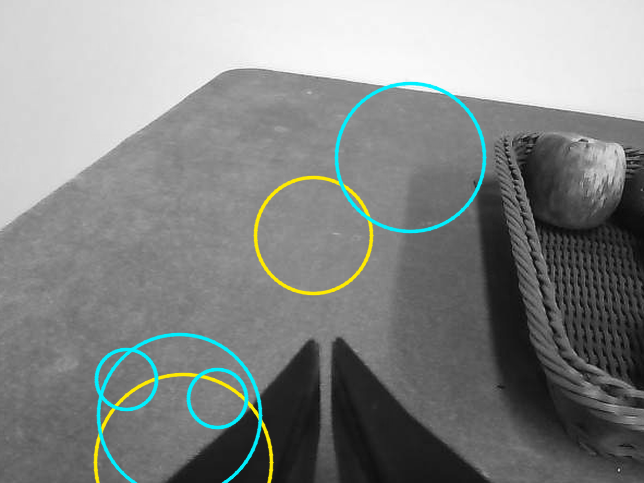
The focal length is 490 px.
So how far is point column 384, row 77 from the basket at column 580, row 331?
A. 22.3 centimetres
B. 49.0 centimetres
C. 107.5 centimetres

B. 49.0 centimetres

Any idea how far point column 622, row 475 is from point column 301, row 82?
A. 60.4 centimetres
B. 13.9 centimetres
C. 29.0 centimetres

A. 60.4 centimetres

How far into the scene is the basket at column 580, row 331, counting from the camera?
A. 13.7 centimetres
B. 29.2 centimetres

B. 29.2 centimetres

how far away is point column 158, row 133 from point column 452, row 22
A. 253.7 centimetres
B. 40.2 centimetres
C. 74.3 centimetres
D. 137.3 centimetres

B. 40.2 centimetres

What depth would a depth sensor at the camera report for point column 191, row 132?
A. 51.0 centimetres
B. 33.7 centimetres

A. 51.0 centimetres

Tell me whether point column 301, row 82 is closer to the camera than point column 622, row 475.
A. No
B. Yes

A. No

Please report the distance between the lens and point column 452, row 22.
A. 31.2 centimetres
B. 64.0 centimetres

B. 64.0 centimetres

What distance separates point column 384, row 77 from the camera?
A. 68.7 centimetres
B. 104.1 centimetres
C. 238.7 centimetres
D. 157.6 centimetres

A. 68.7 centimetres

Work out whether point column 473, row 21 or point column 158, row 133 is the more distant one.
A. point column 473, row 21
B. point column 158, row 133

A. point column 473, row 21

